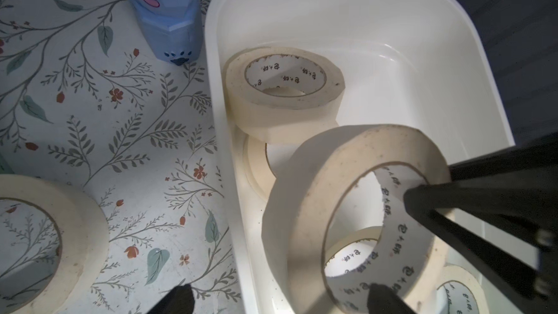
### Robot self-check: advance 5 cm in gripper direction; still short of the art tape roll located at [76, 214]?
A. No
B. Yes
B

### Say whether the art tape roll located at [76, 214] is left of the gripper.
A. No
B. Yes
B

